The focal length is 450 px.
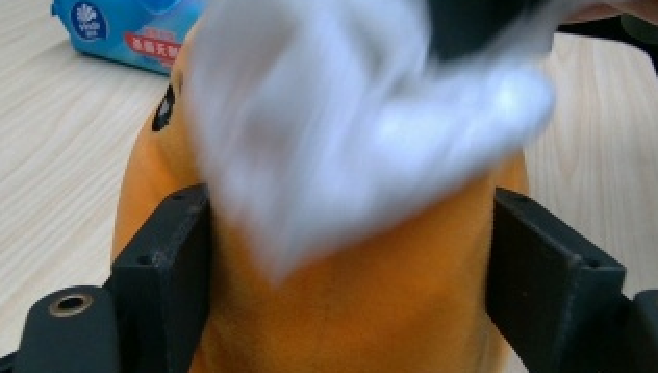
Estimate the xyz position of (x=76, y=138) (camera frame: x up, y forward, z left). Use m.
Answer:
(0.029, 0.262, 0.152)

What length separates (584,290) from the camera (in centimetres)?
6.9

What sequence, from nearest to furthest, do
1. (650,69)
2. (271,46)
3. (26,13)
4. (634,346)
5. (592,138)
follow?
(634,346), (271,46), (592,138), (650,69), (26,13)

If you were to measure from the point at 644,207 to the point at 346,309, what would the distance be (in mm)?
231

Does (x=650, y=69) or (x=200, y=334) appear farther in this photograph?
(x=650, y=69)

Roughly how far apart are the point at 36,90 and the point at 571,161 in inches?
13.56

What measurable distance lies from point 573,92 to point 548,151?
0.256 feet

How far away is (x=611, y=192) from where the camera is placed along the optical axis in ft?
0.80

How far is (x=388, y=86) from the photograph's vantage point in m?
0.08

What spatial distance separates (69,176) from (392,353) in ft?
0.74

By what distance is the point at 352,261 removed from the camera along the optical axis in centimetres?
7.1

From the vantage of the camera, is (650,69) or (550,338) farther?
(650,69)

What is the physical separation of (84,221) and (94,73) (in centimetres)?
15.1

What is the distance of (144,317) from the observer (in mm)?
65

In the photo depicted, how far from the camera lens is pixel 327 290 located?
0.07 m

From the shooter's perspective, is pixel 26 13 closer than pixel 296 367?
No

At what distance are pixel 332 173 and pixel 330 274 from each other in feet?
0.05

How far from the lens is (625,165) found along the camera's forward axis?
262mm

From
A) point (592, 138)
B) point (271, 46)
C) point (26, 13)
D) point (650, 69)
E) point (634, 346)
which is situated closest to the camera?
point (634, 346)

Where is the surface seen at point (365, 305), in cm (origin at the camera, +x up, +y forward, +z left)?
(-1.8, 7.0, -0.6)

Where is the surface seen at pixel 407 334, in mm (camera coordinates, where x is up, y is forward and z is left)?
(-23, 71, -12)

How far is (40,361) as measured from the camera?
5.2 cm

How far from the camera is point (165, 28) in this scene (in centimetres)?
28.6
